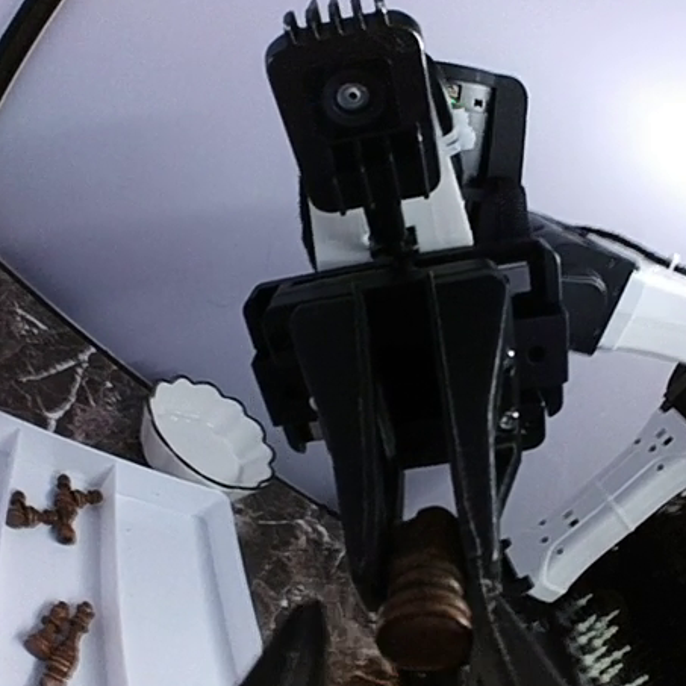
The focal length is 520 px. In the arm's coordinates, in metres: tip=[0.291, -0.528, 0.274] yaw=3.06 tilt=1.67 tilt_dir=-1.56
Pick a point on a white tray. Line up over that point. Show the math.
White tray: pixel (173, 639)
Going straight down, the gripper lands at: (399, 622)
Error right in the picture ~ 0.011 m, after correcting for the viewing angle (in raw pixels, the point is left of the landing spot)
Error up in the picture ~ 0.156 m, after correcting for the viewing angle (in raw pixels, the point is below the landing spot)
Picture right, in the arm's axes = (cos(yaw), sin(yaw)) = (cos(3.06), sin(3.06)) = (-0.997, 0.082)
Picture up, in the arm's axes = (-sin(yaw), cos(yaw)) = (-0.082, -0.997)
Move = error right * picture right + error up * picture up = 0.011 * (-0.997, 0.082) + 0.156 * (-0.082, -0.997) = (-0.024, -0.155) m
Target = tip + move = (0.291, -0.528) + (-0.024, -0.155) = (0.267, -0.683) m
Length of the move = sqrt((-0.024)**2 + (-0.155)**2) = 0.157 m
Lined up before the move (within 0.02 m)? 0.157 >= 0.02, so no
